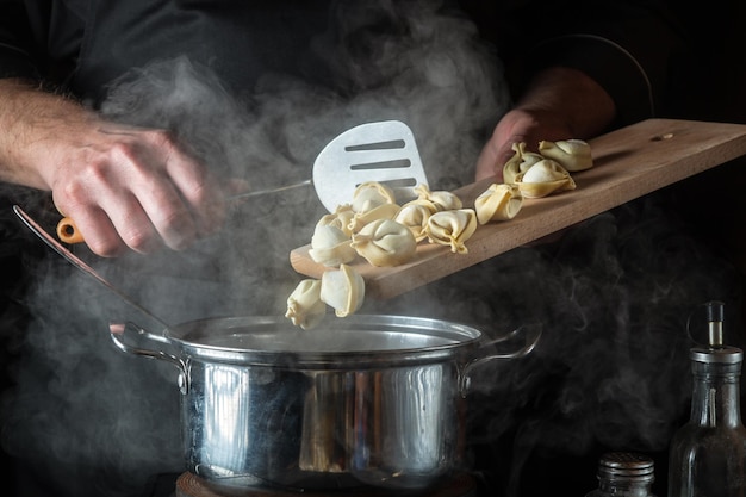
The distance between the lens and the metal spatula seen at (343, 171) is 112.8 cm.
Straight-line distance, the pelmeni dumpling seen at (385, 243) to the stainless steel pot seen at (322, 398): 16.2 cm.
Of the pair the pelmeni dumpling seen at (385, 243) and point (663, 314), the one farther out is point (663, 314).
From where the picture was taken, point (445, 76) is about 132.4 cm away.
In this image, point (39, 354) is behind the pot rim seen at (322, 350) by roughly 37.9 cm.
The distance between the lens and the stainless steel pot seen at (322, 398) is 87.8 cm.
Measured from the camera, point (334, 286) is 97.3 cm away.
